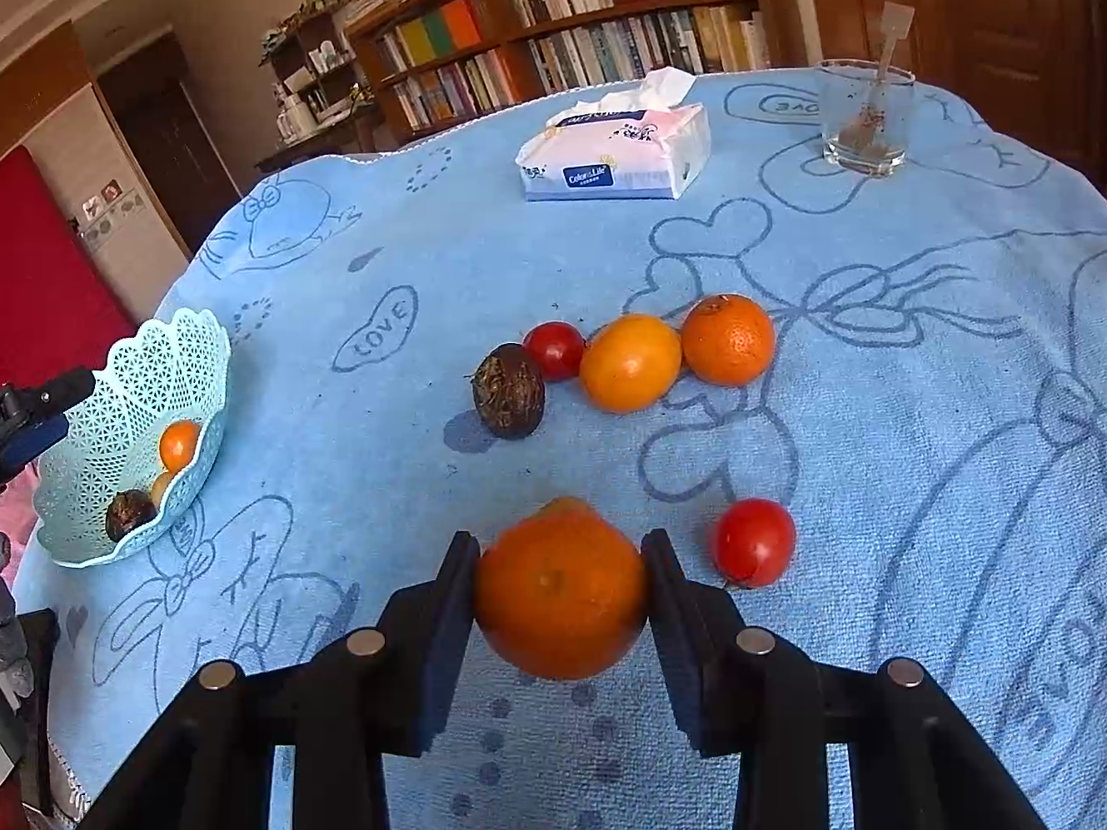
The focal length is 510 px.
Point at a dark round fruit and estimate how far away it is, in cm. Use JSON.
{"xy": [506, 385], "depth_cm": 20.5}
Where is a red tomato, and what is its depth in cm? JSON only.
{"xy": [756, 531], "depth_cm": 13.9}
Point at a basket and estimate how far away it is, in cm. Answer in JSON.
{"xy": [164, 373], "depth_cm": 32.7}
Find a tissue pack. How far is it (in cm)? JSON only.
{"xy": [604, 147], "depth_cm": 31.1}
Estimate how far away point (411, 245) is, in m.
0.388
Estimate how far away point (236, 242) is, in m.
0.445
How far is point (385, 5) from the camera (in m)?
1.304
